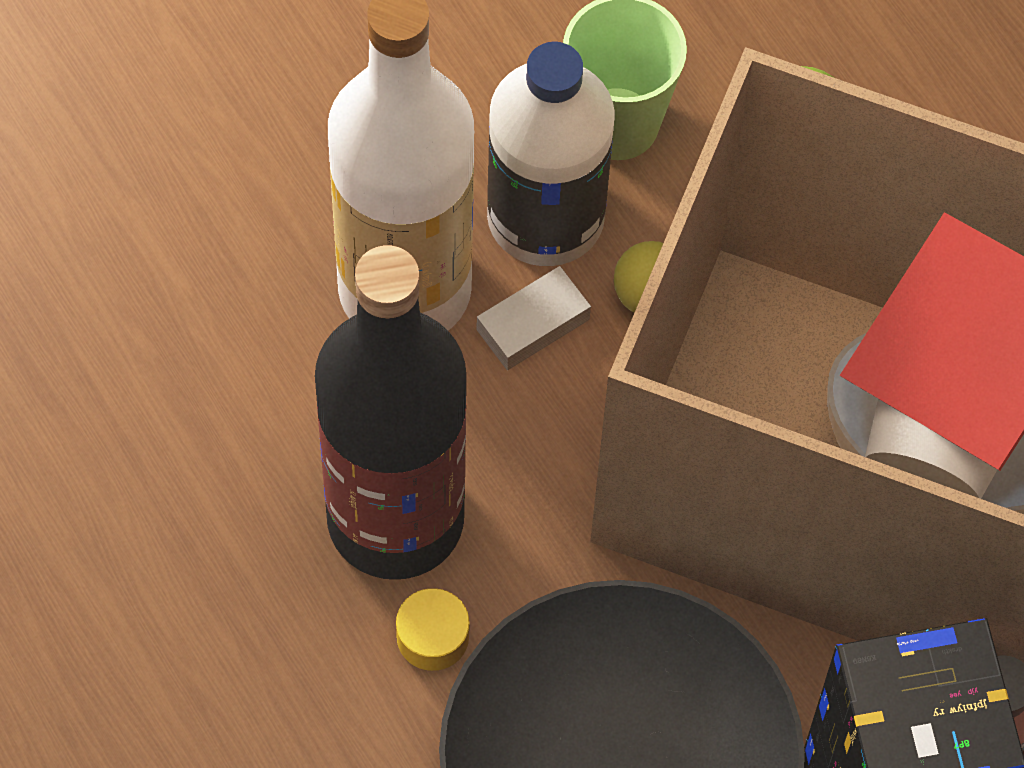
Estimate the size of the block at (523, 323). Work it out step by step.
Actual size ≈ 6.0 cm
Endpoints: (488, 345), (578, 290)
Apparent size = √((578 - 488)² + (345 - 290)²) = 105 px
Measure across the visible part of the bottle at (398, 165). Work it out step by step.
Actual size ≈ 7.4 cm
Endpoints: (330, 165), (473, 165)
Apparent size = 473 - 330 = 143 px
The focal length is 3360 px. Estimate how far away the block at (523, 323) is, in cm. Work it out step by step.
Distance = focal length · actual size / apparent size = 3360 · 6.0 / 105 = 192.0 cm
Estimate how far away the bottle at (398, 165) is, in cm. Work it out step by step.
Distance = focal length · actual size / apparent size = 3360 · 7.4 / 143 = 173.9 cm
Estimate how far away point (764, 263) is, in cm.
191.4
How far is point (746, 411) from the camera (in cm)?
187.9
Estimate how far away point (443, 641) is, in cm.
179.9
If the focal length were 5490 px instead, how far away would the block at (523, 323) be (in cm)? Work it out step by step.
Distance = focal length · actual size / apparent size = 5490 · 6.0 / 105 = 313.7 cm
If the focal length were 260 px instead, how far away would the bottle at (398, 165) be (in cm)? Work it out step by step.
Distance = focal length · actual size / apparent size = 260 · 7.4 / 143 = 13.5 cm
